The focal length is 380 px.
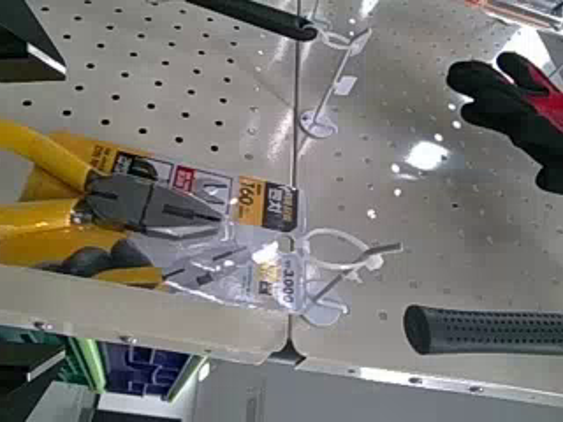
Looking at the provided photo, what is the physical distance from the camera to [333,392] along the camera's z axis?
2.786 feet

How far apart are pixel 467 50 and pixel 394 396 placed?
0.742m

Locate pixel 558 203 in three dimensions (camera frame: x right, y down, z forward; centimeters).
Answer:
(28.4, -0.8, 41.6)

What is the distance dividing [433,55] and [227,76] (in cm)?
29.3

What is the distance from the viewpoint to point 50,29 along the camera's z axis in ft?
1.037

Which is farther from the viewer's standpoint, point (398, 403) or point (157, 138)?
point (398, 403)

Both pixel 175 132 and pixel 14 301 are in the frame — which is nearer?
pixel 14 301

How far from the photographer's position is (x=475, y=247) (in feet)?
1.125

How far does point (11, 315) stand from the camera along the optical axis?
20.1 cm

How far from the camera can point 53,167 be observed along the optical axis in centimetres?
15.7

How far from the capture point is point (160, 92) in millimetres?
319

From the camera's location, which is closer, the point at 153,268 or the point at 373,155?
the point at 153,268

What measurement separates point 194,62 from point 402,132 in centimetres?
21.6

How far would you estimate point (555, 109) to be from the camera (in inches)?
14.23

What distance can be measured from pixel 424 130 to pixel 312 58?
0.141 meters

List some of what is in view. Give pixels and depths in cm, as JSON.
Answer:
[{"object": "pegboard", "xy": [454, 211], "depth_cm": 35.8}]

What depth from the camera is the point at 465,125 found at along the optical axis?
0.438 metres

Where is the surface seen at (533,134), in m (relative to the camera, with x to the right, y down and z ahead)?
(0.194, -0.059, 0.310)
